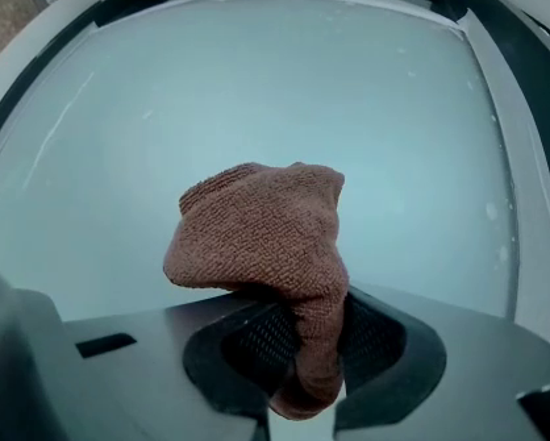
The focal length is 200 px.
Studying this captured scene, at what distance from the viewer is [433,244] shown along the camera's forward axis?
0.133 meters

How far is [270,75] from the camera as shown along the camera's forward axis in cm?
21.5

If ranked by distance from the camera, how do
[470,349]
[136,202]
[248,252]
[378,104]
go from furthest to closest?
[136,202] > [378,104] > [470,349] > [248,252]

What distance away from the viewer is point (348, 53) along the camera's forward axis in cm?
20.6

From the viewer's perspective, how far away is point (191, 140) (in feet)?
0.679

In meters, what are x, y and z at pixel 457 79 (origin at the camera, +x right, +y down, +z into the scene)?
(0.253, -0.197, 0.163)

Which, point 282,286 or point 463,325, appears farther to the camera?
point 463,325

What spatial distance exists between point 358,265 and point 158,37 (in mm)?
597

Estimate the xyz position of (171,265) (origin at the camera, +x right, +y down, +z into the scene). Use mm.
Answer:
(-46, 20, 88)

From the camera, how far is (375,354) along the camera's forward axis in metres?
0.069

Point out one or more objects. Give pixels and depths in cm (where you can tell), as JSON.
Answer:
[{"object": "cloth", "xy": [261, 238], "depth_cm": 7.8}, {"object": "glass", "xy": [296, 77]}]

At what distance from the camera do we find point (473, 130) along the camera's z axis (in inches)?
5.63

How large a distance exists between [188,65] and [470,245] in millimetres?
435

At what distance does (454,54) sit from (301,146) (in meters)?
0.336

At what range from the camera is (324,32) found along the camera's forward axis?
0.229 m

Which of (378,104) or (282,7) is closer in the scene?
(378,104)

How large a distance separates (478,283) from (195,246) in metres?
0.207

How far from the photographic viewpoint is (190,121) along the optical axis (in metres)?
0.216
